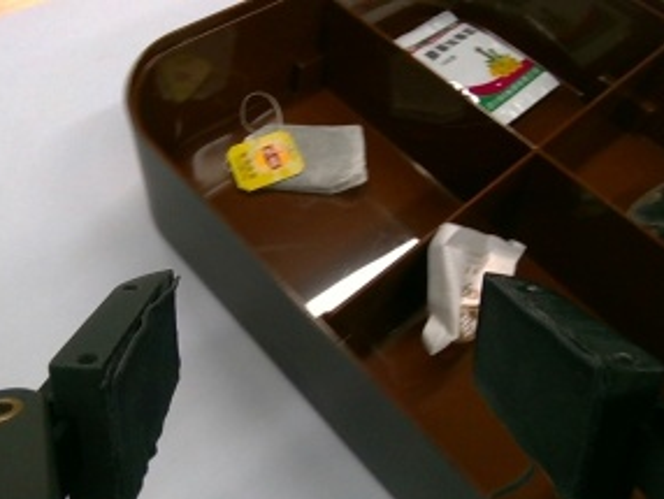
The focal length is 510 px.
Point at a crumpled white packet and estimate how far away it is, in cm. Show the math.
Location: (465, 279)
Edges: (443, 348), (481, 234)
Span in the image = √((481 - 443)² + (348 - 234)²) = 120 px
Actual span ≈ 4.3 cm
Depth = focal length · actual span / span in the image = 510 · 4.3 / 120 = 18.3 cm
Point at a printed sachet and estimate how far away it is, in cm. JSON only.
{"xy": [484, 63], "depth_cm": 28.6}
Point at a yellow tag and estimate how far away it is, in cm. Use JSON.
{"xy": [265, 161], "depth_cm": 23.8}
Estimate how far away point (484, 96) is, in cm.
27.4
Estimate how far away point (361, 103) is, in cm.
26.2
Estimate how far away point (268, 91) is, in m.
0.26
